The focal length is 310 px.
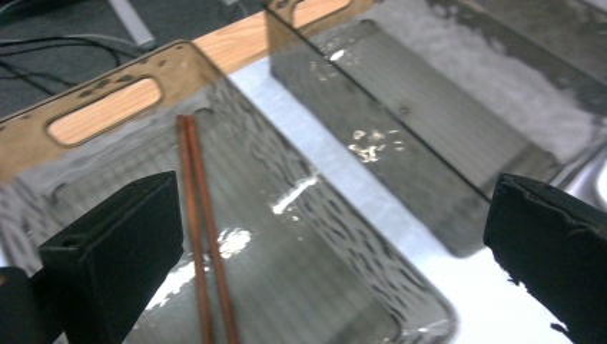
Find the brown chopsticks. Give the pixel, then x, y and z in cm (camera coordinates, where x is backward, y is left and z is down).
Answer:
(198, 265), at (-22.6, 7.7, 6.8)

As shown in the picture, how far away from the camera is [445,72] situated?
33.2 centimetres

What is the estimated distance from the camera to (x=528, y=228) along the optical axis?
0.073 metres

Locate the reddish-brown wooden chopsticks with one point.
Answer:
(195, 237)

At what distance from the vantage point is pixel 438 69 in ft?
1.105

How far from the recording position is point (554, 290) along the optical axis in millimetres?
68

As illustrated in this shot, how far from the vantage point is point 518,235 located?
7.6 cm

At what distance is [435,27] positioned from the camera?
0.314 meters

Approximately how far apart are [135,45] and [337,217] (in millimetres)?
1342

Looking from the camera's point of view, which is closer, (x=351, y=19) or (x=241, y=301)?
(x=241, y=301)

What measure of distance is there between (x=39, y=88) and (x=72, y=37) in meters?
0.271

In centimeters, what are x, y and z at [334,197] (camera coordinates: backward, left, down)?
(-18.3, -1.8, 1.4)

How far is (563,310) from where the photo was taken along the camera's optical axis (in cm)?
6.6

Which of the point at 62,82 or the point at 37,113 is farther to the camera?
the point at 62,82

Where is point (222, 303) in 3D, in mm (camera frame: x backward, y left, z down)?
(-214, 56, 90)

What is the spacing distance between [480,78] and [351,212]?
228 millimetres

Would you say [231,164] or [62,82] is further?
[62,82]

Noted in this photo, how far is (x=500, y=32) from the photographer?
268 millimetres
